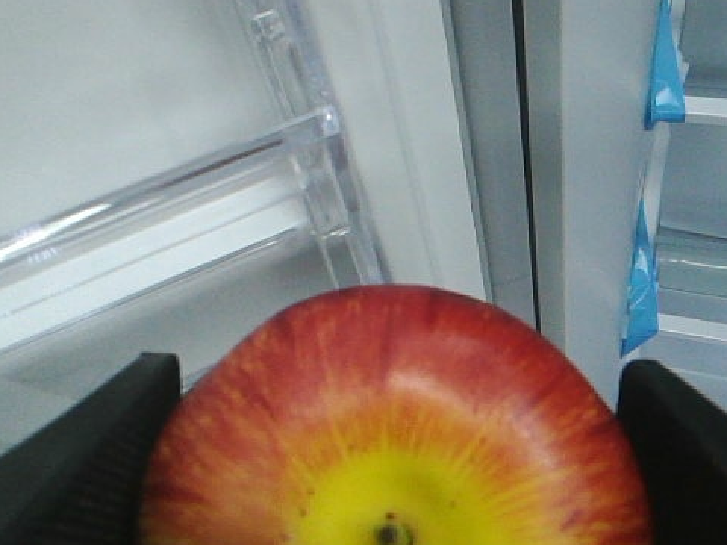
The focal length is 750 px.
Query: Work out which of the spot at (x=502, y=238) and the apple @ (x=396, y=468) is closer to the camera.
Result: the apple @ (x=396, y=468)
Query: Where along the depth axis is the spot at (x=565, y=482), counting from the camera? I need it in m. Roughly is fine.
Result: 0.09 metres
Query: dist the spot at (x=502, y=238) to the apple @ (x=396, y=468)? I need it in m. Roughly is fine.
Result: 0.24 metres
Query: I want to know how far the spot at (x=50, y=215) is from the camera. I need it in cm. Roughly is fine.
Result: 23 centimetres
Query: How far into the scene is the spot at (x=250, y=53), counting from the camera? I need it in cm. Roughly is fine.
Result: 21 centimetres
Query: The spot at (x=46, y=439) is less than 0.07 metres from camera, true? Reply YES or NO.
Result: NO
